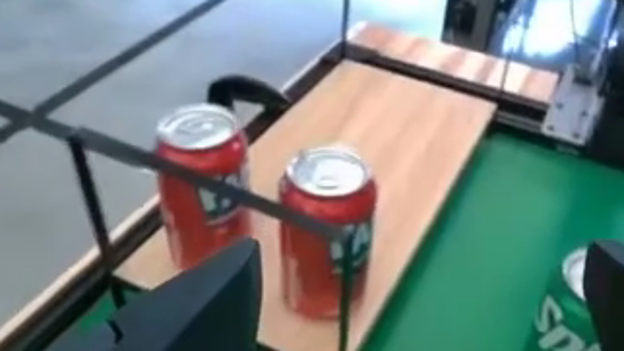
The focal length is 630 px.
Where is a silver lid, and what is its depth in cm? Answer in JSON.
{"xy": [198, 127], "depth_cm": 44.1}
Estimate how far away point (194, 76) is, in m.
2.466
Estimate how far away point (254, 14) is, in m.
2.989
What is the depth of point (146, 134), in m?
2.130
